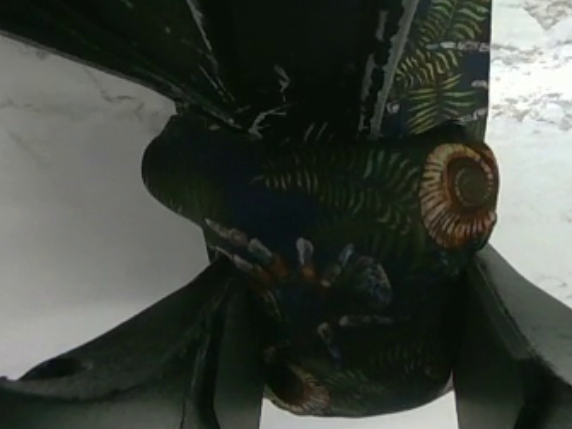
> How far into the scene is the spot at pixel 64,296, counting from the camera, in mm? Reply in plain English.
The spot at pixel 64,296 is at a depth of 175mm.
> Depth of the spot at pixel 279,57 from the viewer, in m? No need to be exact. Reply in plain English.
The z-distance from the camera to the spot at pixel 279,57 is 0.09m.
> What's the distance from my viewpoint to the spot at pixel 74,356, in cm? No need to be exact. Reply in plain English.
In camera coordinates, the spot at pixel 74,356 has a depth of 8cm.
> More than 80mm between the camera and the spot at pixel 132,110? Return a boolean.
true
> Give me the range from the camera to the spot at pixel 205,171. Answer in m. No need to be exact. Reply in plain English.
The camera is separated from the spot at pixel 205,171 by 0.11m.
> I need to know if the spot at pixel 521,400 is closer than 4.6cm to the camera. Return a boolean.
false
